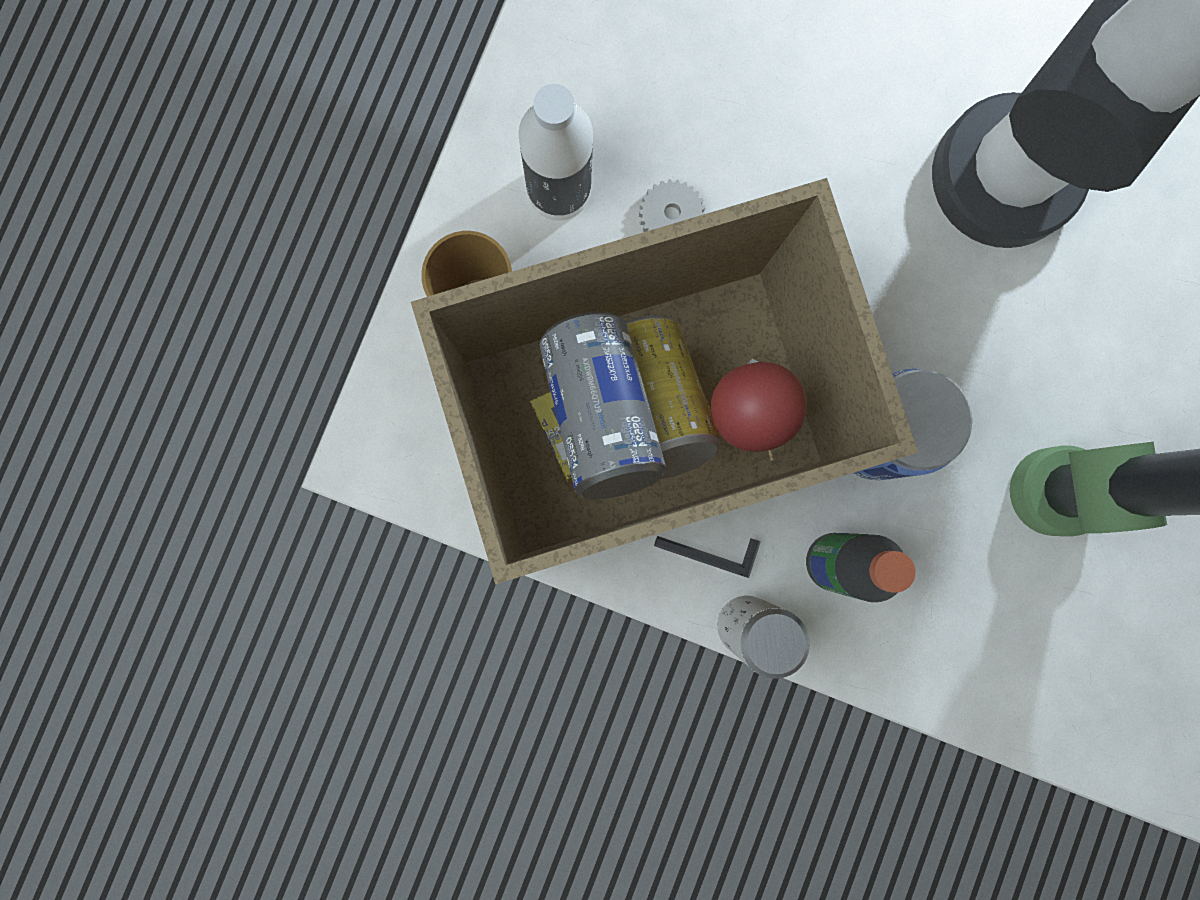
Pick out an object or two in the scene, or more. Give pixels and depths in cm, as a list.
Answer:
- hex key (712, 558): 86.9 cm

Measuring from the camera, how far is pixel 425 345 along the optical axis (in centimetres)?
66.4

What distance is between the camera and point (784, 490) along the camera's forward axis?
662 mm

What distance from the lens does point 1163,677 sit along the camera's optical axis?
879 mm

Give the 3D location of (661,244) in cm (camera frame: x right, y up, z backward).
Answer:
(4.3, 14.3, -67.9)

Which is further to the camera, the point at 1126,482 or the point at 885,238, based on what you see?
the point at 885,238

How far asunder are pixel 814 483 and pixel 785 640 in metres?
0.144

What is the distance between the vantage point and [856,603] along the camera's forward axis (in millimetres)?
877

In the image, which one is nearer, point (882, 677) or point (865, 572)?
point (865, 572)

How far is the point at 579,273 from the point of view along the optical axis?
68.9 cm

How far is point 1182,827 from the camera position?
870mm

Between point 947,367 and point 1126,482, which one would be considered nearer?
point 1126,482

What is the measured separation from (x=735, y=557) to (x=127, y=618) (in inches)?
42.91

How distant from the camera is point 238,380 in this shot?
155.8cm

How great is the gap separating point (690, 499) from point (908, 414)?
0.686ft

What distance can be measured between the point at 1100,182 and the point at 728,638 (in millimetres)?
450

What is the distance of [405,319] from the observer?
0.887 meters

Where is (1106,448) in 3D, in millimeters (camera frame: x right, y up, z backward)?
(392, 1, -757)
